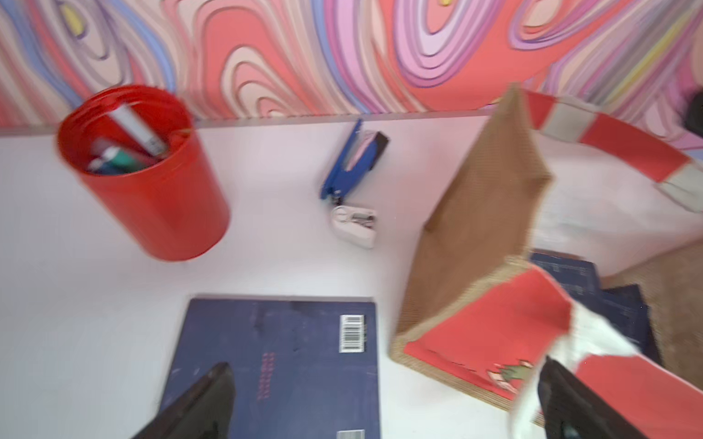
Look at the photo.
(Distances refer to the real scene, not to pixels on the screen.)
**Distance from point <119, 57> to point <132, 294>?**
about 0.292 metres

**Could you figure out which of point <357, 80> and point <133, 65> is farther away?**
point <357, 80>

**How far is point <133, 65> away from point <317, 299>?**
about 0.389 metres

